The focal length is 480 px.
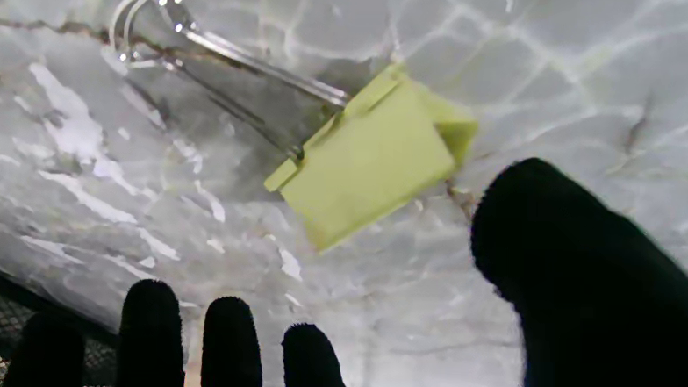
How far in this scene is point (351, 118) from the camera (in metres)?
0.124

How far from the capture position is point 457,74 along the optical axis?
116mm

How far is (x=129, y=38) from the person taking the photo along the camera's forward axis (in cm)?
10.6

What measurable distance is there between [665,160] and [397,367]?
7.75 inches

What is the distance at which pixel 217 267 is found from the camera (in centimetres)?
19.5

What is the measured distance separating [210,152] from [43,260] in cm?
11.8

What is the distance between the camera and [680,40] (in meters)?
0.111

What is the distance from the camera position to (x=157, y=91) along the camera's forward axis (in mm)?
119

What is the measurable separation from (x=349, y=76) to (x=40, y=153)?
9.8 cm

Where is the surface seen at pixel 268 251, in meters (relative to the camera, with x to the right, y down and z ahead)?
(-0.030, 0.023, 0.183)

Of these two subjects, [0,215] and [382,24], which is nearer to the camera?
[382,24]

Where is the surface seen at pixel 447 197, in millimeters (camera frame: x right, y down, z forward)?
(30, 1, 153)

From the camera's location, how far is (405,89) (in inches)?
4.62

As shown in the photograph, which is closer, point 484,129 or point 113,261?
point 484,129

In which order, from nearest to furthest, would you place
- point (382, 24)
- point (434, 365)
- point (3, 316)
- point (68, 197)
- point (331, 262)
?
point (382, 24), point (68, 197), point (331, 262), point (3, 316), point (434, 365)

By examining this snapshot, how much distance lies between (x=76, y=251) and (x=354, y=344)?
153 mm

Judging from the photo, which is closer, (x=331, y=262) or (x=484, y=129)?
(x=484, y=129)

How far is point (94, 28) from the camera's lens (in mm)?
103

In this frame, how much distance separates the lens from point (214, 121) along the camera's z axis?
12.7 centimetres

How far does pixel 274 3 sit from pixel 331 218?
0.209ft

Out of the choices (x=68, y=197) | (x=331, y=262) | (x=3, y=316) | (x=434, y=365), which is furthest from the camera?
(x=434, y=365)

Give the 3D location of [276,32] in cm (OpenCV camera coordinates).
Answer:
(-1.5, -3.5, 10.7)

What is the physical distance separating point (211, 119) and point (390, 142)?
48 millimetres
